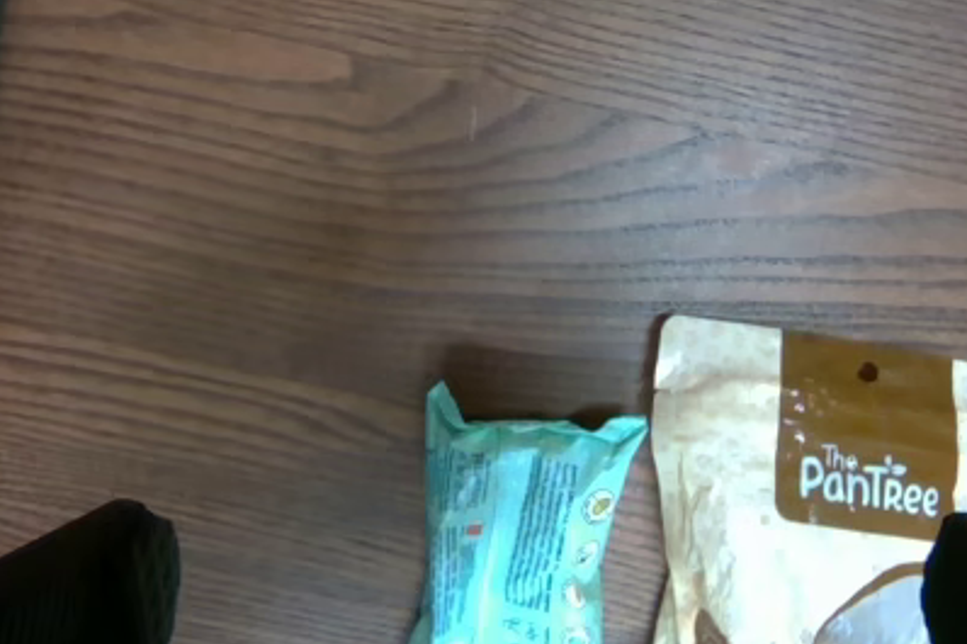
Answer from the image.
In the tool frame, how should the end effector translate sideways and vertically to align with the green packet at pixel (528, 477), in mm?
left by 5 millimetres, down by 109 millimetres

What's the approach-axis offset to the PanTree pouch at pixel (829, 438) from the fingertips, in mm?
151 millimetres

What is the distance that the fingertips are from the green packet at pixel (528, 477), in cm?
17.6 centimetres

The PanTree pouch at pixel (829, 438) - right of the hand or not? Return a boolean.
true

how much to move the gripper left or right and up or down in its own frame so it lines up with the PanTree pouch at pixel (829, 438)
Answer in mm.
right by 100 millimetres, down by 102 millimetres

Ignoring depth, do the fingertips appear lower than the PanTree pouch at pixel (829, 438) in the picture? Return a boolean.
true

